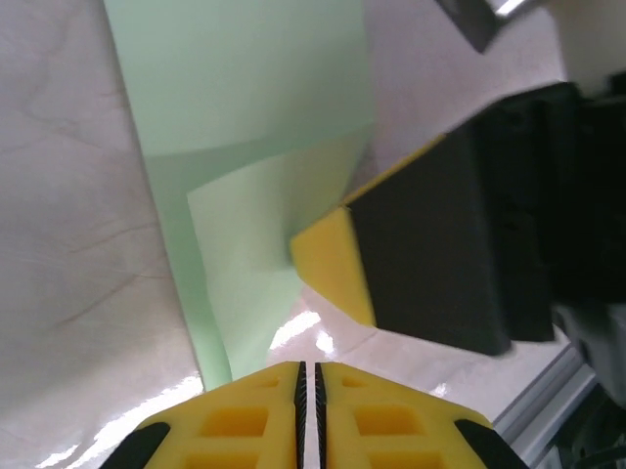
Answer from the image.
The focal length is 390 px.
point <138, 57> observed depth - 12.1 centimeters.
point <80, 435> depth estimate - 11.8 centimeters.
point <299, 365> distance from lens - 8.5 centimeters.
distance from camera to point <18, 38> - 10.6 centimeters.
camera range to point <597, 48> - 9.1 centimeters.
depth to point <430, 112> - 18.7 centimeters.
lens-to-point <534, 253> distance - 9.3 centimeters.
